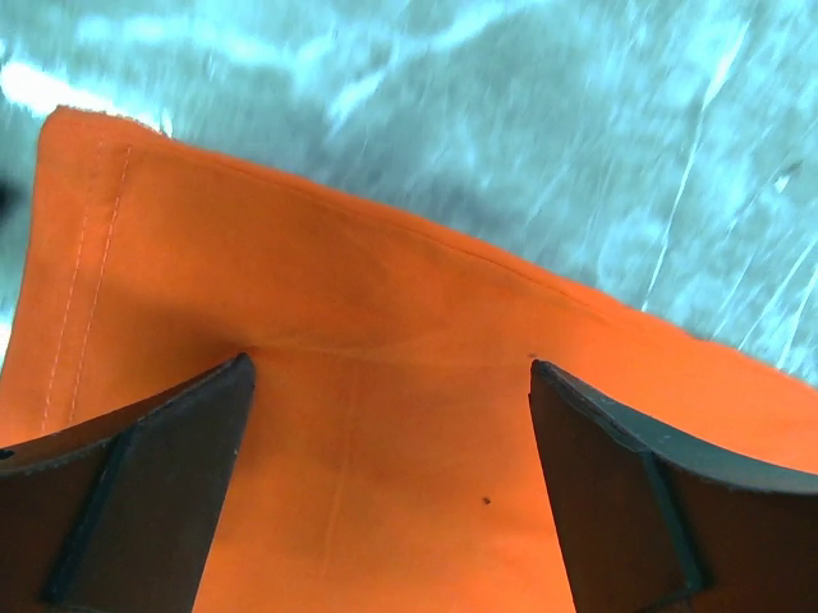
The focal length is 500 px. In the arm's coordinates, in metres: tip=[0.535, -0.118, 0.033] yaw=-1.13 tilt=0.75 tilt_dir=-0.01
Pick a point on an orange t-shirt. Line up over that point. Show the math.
Orange t-shirt: at (384, 422)
Spot straight below the gripper: (372, 354)
Gap right in the picture ≈ 0.005 m
Gap up in the picture ≈ -0.025 m
Picture right, in the arm's axes = (cos(yaw), sin(yaw)) = (cos(-1.13), sin(-1.13)) = (0.427, -0.904)
Picture up, in the arm's axes = (-sin(yaw), cos(yaw)) = (0.904, 0.427)
Move = gap right × picture right + gap up × picture up = 0.005 × (0.427, -0.904) + (-0.025) × (0.904, 0.427) = (-0.020, -0.015) m
Target = tip + move = (0.535, -0.118) + (-0.020, -0.015) = (0.515, -0.133) m
Length of the move = √((-0.020)² + (-0.015)²) = 0.025 m
Already lined up (within 0.02 m)? 0.025 ≥ 0.02, so no
